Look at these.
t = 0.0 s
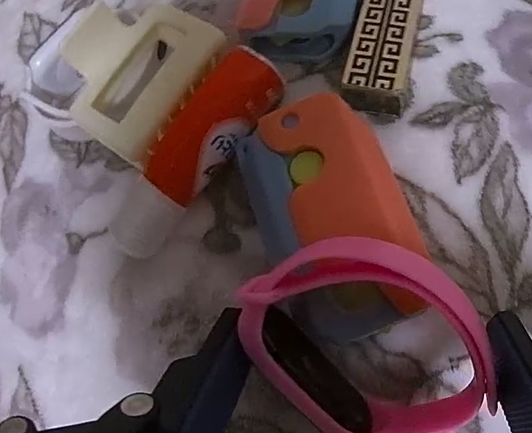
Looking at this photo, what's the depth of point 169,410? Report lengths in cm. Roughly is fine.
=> Approx. 8cm
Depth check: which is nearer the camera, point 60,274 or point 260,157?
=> Point 260,157
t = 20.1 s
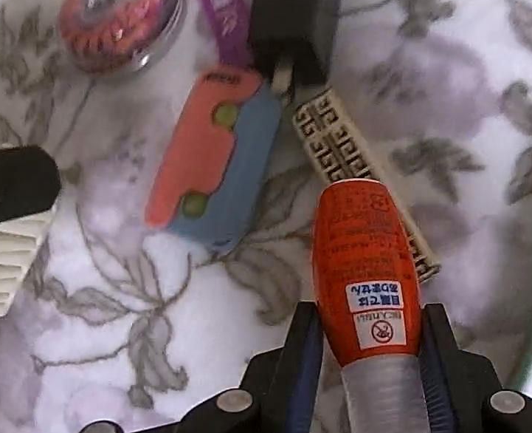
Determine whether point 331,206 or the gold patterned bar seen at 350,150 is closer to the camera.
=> Point 331,206
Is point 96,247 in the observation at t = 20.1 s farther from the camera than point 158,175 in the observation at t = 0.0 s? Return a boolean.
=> True
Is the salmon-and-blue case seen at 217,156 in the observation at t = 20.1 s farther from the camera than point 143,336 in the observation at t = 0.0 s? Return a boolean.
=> True
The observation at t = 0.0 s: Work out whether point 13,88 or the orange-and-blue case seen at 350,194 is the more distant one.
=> Point 13,88
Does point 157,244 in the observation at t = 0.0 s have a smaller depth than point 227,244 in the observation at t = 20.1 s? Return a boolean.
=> True
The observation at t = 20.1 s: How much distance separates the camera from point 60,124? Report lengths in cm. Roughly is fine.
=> Approx. 23cm
